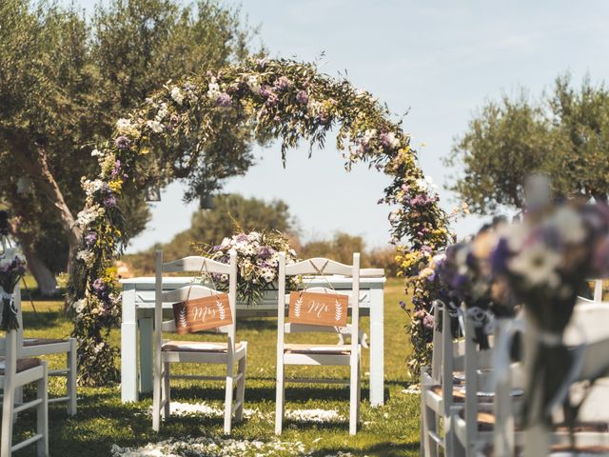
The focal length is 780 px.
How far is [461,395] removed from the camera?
12.5 ft

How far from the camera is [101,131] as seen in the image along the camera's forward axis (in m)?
14.2

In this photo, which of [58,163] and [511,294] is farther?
[58,163]

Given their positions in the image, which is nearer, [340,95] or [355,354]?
[355,354]

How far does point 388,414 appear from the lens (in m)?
6.52

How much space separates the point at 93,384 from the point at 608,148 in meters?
18.0

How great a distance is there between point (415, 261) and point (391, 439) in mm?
1554

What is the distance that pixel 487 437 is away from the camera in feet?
10.1

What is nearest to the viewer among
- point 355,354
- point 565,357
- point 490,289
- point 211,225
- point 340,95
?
point 565,357

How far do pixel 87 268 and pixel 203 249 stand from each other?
1493mm

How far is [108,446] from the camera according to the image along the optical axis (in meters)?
5.33

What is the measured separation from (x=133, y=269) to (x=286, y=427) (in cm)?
2263

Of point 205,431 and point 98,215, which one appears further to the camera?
point 98,215

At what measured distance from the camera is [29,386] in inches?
298

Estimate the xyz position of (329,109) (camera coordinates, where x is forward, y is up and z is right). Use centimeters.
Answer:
(747, 114, 24)

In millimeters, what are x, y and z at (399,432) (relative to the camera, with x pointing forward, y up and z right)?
(5840, -1531, 710)

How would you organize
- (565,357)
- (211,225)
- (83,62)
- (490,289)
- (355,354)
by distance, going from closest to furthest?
(565,357) → (490,289) → (355,354) → (83,62) → (211,225)

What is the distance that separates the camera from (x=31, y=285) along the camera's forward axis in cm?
3133

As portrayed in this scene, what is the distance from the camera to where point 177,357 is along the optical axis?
581cm

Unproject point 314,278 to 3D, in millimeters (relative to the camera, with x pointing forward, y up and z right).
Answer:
(7031, -451, 90)

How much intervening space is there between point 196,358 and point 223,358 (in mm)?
196

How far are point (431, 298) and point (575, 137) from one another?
56.8 ft

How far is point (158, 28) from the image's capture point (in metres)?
14.2
